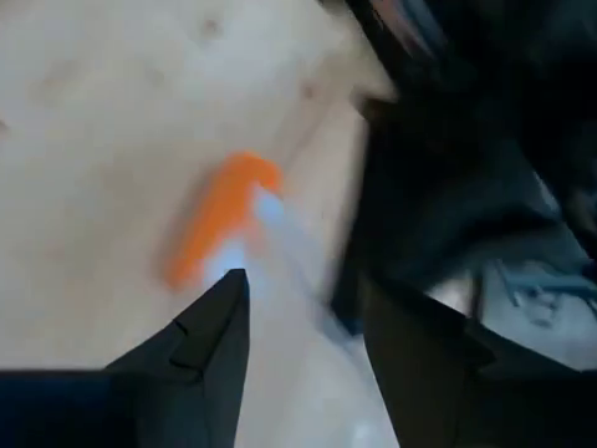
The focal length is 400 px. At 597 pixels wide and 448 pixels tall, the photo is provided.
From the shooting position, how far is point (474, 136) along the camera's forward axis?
0.370 ft

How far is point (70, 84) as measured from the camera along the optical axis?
0.229 meters

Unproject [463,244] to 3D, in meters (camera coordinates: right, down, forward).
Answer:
(0.050, 0.006, 0.128)

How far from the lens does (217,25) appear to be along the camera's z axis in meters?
0.323

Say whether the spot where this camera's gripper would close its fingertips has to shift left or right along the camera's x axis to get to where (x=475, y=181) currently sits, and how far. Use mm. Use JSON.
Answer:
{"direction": "right", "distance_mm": 47}

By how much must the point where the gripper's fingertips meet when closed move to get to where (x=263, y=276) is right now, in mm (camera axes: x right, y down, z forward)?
(-31, 26, 224)

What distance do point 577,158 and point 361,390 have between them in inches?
13.83

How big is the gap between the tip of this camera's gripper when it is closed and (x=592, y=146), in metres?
0.095

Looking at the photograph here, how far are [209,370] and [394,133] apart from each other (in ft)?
0.316

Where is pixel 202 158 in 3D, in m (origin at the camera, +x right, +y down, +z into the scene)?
(-0.073, -0.049, 0.299)

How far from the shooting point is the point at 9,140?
0.661ft

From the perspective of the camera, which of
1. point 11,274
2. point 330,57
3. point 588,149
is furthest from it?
point 330,57

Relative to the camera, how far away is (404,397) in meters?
0.081

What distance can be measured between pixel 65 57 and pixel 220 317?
0.230 meters

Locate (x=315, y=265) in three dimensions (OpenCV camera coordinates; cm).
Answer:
(1.5, 3.9, 38.7)

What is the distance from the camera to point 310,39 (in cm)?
41.9

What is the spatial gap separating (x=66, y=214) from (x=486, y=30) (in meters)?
0.219

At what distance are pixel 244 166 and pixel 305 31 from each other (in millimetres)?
202

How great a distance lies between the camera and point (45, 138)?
0.216m

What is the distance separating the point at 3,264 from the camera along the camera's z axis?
0.637 ft

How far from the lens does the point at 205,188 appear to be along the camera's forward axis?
29.9cm

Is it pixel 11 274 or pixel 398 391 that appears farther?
pixel 11 274

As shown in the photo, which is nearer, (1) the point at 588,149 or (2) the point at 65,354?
(1) the point at 588,149

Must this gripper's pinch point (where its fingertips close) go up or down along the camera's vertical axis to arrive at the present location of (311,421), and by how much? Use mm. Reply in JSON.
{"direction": "down", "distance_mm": 157}

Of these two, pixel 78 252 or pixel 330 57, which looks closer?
pixel 78 252

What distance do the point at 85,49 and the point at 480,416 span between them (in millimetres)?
275

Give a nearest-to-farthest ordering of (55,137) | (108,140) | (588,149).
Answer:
(588,149), (55,137), (108,140)
